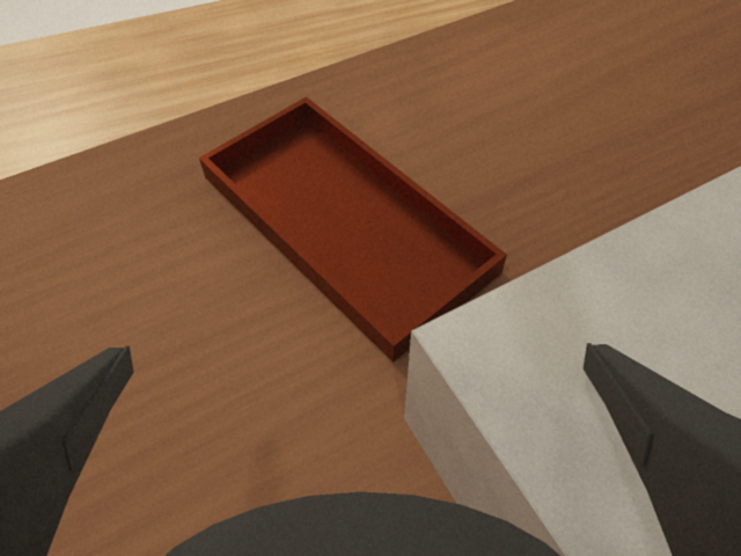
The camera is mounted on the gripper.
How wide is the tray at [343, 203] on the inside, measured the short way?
52 millimetres
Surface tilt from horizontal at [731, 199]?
0 deg
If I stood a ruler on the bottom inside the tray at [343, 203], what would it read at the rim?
9 millimetres
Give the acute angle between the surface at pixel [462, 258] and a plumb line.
90 deg
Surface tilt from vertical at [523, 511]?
0 deg
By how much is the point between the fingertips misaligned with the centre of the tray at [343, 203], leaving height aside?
101 millimetres
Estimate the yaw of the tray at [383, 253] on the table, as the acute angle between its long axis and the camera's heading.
41 deg
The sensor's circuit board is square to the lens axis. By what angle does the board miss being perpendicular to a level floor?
55 deg
